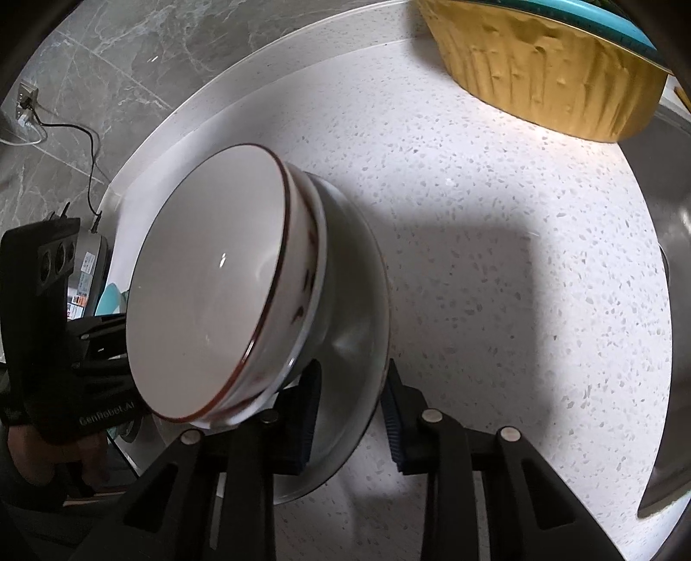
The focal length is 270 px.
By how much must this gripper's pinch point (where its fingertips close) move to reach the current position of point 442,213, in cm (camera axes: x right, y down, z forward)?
(5.3, -8.1, 0.5)

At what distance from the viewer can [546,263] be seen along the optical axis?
10.4 cm

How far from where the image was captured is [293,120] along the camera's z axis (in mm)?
222

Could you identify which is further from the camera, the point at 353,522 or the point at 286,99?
the point at 286,99

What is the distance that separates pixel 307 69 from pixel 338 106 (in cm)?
14.4

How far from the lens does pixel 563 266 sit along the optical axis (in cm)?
9.9

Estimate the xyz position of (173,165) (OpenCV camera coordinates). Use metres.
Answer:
(-0.294, -0.223, 0.346)

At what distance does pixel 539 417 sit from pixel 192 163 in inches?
17.80

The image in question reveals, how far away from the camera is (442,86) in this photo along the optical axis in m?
0.159

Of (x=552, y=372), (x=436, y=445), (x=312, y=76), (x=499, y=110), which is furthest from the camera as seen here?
(x=312, y=76)

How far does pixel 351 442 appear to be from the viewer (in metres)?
0.090

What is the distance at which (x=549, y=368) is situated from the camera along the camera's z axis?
0.092 meters

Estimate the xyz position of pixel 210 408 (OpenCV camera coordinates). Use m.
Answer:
(-0.045, 0.038, 0.075)

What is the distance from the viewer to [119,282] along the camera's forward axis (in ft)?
1.131

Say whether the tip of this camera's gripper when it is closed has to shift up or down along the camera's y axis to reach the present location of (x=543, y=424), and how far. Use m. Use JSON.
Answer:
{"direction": "down", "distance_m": 0.024}

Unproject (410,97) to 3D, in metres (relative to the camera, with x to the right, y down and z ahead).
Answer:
(0.054, -0.163, 0.169)

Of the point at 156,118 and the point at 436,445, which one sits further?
the point at 156,118

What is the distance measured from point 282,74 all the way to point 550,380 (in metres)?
0.424

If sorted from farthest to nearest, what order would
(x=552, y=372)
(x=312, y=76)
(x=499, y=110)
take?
(x=312, y=76)
(x=499, y=110)
(x=552, y=372)

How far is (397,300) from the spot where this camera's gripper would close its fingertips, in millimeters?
43

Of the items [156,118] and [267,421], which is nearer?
[267,421]

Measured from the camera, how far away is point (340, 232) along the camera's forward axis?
4.52 inches

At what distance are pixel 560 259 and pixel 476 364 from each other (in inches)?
2.79

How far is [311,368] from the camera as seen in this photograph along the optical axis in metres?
0.105

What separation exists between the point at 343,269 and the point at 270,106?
0.277 metres

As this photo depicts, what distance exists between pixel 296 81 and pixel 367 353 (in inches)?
13.39

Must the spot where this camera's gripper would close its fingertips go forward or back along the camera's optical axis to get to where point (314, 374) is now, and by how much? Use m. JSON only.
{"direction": "back", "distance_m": 0.028}
